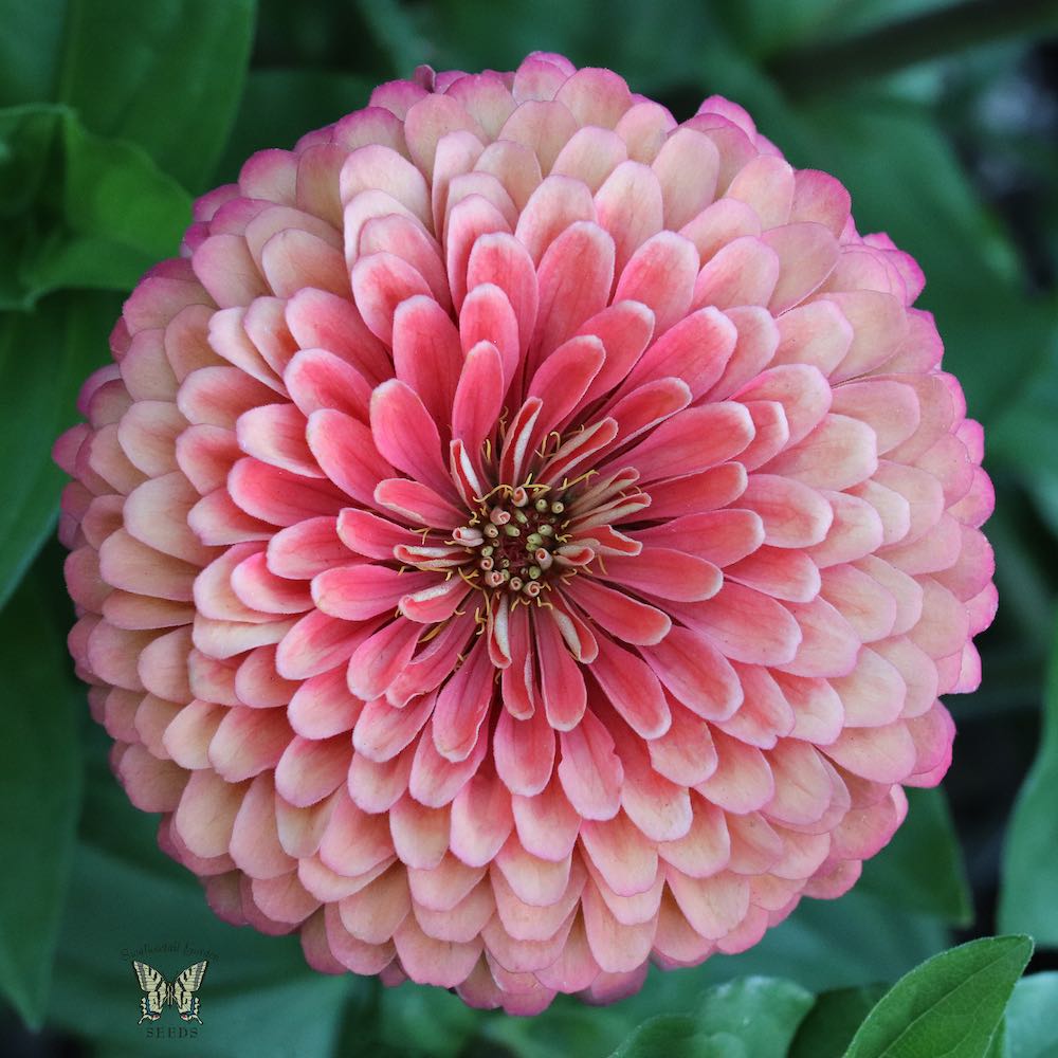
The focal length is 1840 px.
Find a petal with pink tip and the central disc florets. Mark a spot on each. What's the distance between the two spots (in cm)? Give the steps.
Petal with pink tip: at (565, 294), depth ≈ 19.7 cm
Central disc florets: at (515, 539), depth ≈ 21.9 cm
Gap across the image ≈ 2.7 cm
Depth gap = 21.9 - 19.7 = 2.2 cm
Distance = √(gap across the image² + depth gap²) = √(2.7² + 2.2²) = 3.5 cm
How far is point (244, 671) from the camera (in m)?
0.190
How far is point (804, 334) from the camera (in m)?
0.197
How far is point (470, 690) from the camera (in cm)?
20.2
